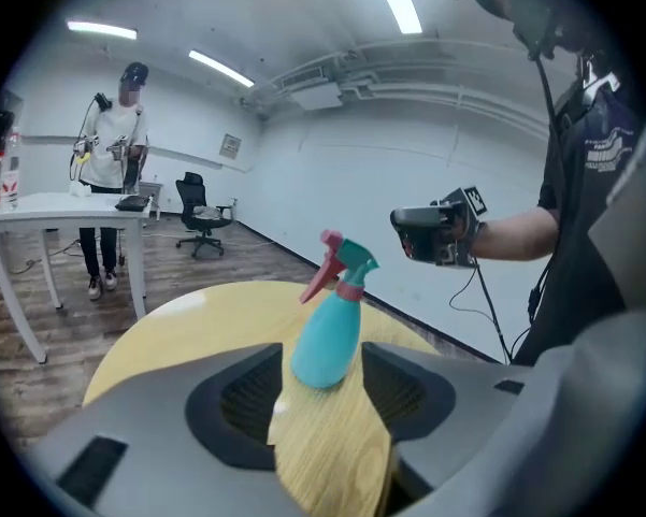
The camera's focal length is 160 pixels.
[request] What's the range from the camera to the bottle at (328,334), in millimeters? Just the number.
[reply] 189
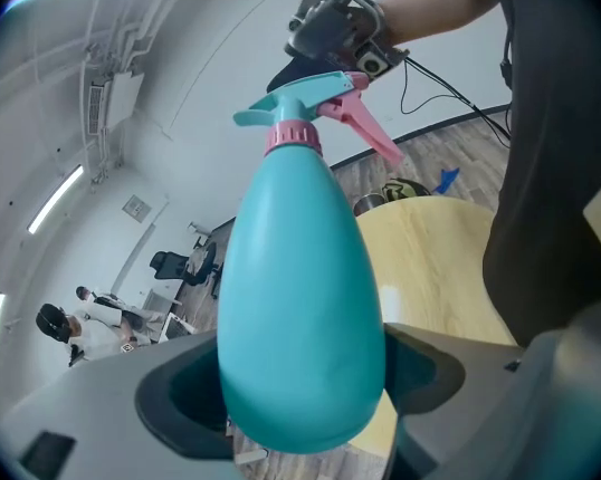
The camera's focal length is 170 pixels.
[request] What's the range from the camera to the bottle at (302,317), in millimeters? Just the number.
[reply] 75
